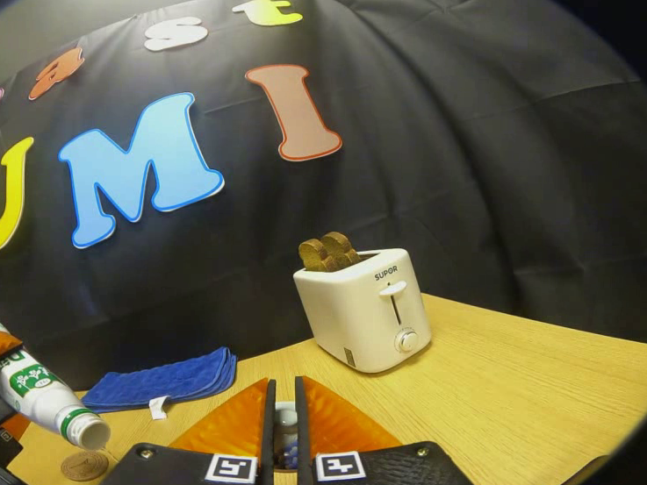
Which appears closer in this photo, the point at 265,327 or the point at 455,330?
the point at 455,330

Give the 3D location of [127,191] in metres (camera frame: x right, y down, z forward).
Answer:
(-0.386, -0.126, 0.452)

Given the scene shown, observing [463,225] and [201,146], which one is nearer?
[201,146]

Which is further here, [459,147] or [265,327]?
[459,147]

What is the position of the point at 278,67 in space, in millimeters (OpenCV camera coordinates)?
(-94, -537, 611)

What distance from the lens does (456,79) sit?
20.88 inches

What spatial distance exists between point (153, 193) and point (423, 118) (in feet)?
2.158

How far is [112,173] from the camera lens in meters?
0.444

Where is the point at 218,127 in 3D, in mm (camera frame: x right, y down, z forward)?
(-219, -292, 535)

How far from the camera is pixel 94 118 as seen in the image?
1.442 ft

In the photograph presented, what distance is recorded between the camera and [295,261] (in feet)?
1.850

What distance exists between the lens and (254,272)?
53.4cm

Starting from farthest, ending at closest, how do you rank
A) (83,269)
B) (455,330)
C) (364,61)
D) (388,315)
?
(364,61)
(83,269)
(455,330)
(388,315)

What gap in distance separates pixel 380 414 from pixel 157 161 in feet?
2.010

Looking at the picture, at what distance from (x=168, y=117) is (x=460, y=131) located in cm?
67.7

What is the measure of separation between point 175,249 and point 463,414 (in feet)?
1.766

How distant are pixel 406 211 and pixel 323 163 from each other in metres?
0.227

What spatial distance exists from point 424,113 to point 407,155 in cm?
14.7

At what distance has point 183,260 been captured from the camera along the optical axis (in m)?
0.487

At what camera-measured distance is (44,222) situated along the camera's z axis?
0.378m

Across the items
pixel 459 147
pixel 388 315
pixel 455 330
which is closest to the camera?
pixel 388 315

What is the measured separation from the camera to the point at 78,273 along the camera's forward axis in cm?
40.6

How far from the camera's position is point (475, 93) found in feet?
1.679
